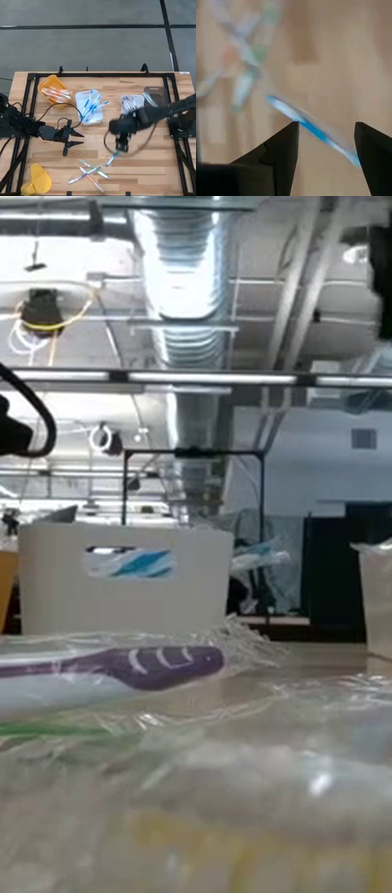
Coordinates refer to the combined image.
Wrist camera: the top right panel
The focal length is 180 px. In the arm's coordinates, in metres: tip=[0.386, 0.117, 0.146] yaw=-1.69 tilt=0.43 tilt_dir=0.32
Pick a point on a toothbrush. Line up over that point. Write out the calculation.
Toothbrush: pixel (308, 127)
Spot straight below the gripper: (337, 114)
Gap right in the picture ~ -0.043 m
Gap up in the picture ~ -0.021 m
Picture right, in the arm's axes = (cos(yaw), sin(yaw)) = (cos(-1.69), sin(-1.69)) = (-0.119, -0.993)
Picture up, in the arm's axes = (-sin(yaw), cos(yaw)) = (0.993, -0.119)
Move = gap right * picture right + gap up * picture up = -0.043 * (-0.119, -0.993) + (-0.021) * (0.993, -0.119) = (-0.016, 0.045) m
Target = tip + move = (0.386, 0.117) + (-0.016, 0.045) = (0.370, 0.162) m
Distance to move = sqrt((-0.016)**2 + 0.045**2) = 0.048 m
Lined up before the move (within 0.02 m)? 0.048 >= 0.02, so no
